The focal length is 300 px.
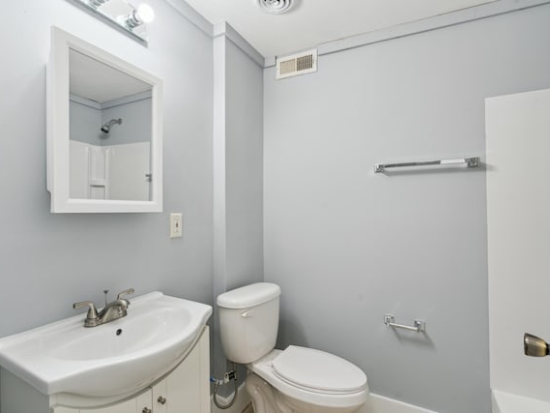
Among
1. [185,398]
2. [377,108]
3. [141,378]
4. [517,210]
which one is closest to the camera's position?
[141,378]

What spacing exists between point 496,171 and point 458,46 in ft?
2.22

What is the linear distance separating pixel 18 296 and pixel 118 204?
0.40m

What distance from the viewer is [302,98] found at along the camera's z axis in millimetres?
1930

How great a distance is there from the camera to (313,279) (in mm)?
1895

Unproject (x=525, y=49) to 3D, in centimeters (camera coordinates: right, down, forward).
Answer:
(119, -74, 144)

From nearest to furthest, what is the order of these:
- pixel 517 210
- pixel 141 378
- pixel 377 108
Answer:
pixel 141 378 < pixel 517 210 < pixel 377 108

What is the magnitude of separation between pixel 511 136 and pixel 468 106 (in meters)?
0.25

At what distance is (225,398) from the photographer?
1.68m

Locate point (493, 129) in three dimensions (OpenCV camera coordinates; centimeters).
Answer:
(106, -38, 147)

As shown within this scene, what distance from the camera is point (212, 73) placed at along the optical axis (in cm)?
168

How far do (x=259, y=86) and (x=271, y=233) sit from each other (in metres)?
1.00

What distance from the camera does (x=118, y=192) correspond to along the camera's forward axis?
1.10m

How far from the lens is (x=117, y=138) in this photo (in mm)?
1124

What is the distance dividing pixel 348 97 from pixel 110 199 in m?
1.43

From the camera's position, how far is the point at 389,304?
170 cm

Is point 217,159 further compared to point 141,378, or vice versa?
point 217,159

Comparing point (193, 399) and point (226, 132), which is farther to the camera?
point (226, 132)

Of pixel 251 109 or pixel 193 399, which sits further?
pixel 251 109

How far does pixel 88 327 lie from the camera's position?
38.7 inches

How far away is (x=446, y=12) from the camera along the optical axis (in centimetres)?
157

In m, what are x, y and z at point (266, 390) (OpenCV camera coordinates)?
(-0.05, 0.97, 1.55)

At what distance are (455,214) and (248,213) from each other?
1.15m
